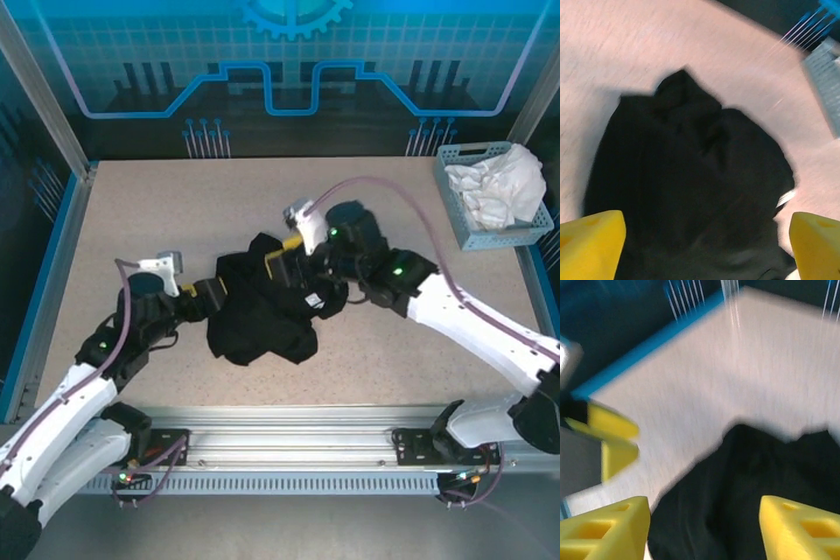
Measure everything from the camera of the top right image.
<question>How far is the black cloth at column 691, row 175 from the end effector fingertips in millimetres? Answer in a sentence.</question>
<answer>That's about 101 mm.</answer>
